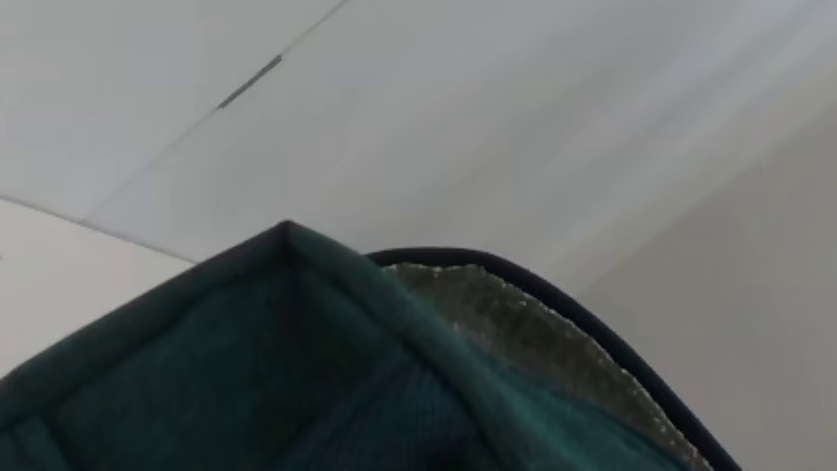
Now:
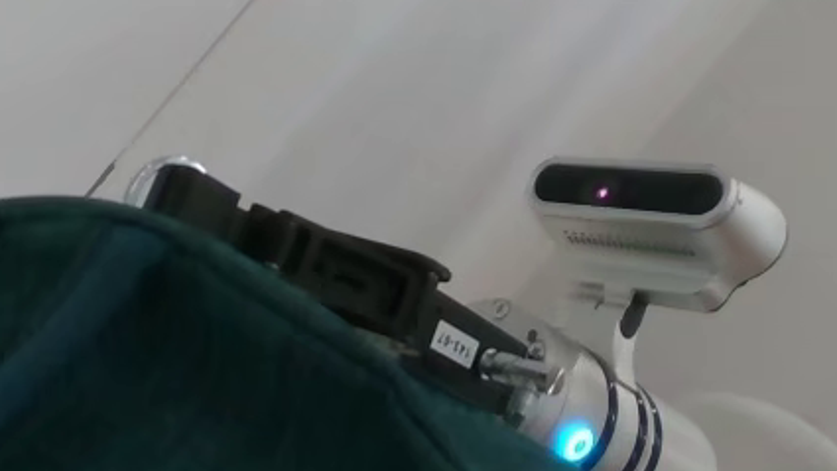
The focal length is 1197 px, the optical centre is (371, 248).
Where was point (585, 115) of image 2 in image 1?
[785, 70]
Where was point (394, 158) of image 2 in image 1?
[575, 90]
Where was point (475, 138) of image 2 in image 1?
[664, 80]
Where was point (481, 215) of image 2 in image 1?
[646, 160]
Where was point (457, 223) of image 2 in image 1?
[619, 164]
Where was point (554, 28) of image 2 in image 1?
out of view
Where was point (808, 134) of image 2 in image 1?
out of view
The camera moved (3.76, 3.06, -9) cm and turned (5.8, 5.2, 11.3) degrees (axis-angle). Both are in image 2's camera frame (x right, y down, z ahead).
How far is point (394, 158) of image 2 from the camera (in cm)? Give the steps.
Same point in image 1: (575, 90)
Lens distortion: small
Without the rotation = (575, 90) rotated by (-5.8, -5.2, -11.3) degrees = (442, 187)
Disparity in x = 442 - 394 = 48 px
Pixels from centre = 442 - 371 = 71 px
Depth = (focal length * move right - pixels from centre * move ahead) / disparity = (1197 * 3.76 - 71 * (-9)) / 48 = (4500.72 - (-639)) / 48 = 5139.72 / 48 = 107.1 cm
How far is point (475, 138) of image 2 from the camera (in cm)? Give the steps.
Same point in image 1: (664, 80)
Lens distortion: small
Without the rotation = (664, 80) rotated by (-5.8, -5.2, -11.3) degrees = (524, 161)
Disparity in x = 524 - 475 = 49 px
Pixels from centre = 524 - 371 = 153 px
Depth = (focal length * move right - pixels from centre * move ahead) / disparity = (1197 * 3.76 - 153 * (-9)) / 49 = (4500.72 - (-1377)) / 49 = 5877.72 / 49 = 120.0 cm
